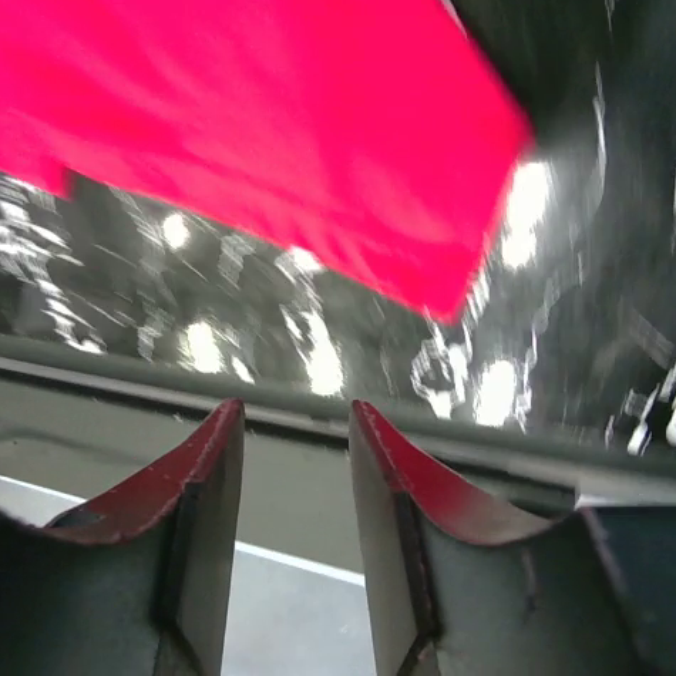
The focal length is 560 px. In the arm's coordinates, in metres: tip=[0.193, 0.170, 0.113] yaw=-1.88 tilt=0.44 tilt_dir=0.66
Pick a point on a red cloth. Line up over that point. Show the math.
Red cloth: at (339, 127)
Going straight down, the gripper lands at: (385, 253)
Gap right in the image ≈ -0.020 m
Gap up in the image ≈ 0.047 m
Image right, in the arm's axes = (cos(yaw), sin(yaw)) = (cos(-1.88), sin(-1.88)) = (-0.304, -0.953)
Image up, in the arm's axes = (-sin(yaw), cos(yaw)) = (0.953, -0.304)
Move = gap right × image right + gap up × image up = -0.020 × (-0.304, -0.953) + 0.047 × (0.953, -0.304) = (0.051, 0.005) m
Goal = tip + move = (0.193, 0.170) + (0.051, 0.005) = (0.244, 0.175) m
Distance to move = √(0.051² + 0.005²) = 0.051 m
Lined up before the move (within 0.02 m)? 0.051 ≥ 0.02, so no
